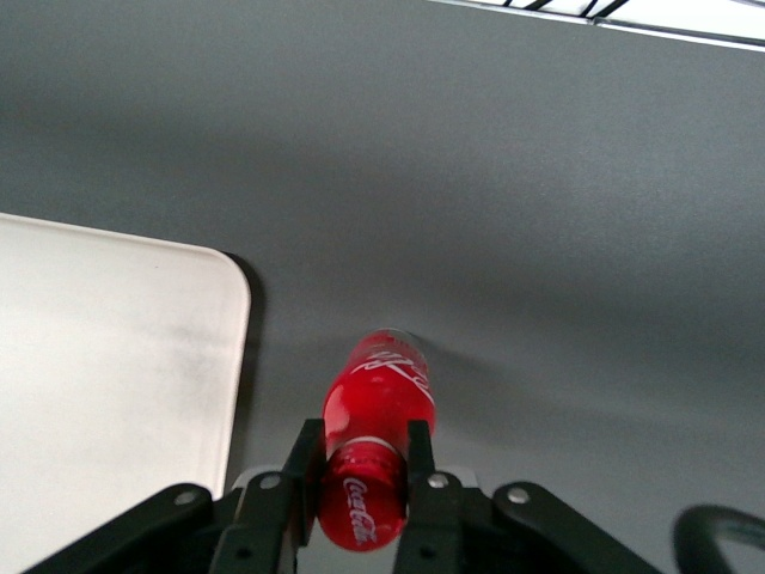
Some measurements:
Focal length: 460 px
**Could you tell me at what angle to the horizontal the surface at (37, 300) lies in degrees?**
approx. 0 degrees

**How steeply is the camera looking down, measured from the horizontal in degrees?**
approx. 86 degrees

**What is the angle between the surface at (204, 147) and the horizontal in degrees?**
approx. 0 degrees

